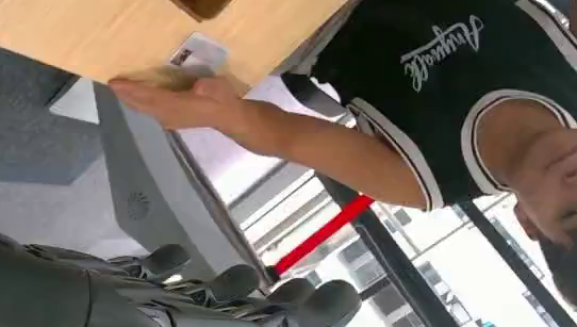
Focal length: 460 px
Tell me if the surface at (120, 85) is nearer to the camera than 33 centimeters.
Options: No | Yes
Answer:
No
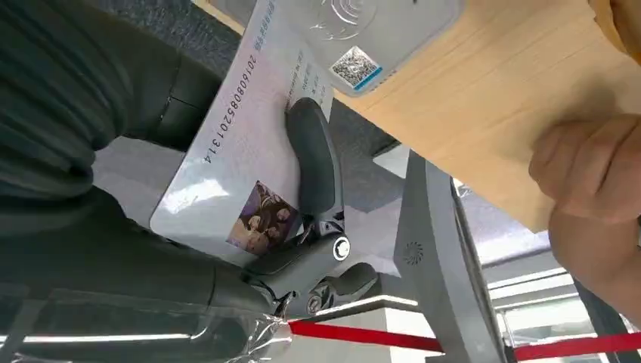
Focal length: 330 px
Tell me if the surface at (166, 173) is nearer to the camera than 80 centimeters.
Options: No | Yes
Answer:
No
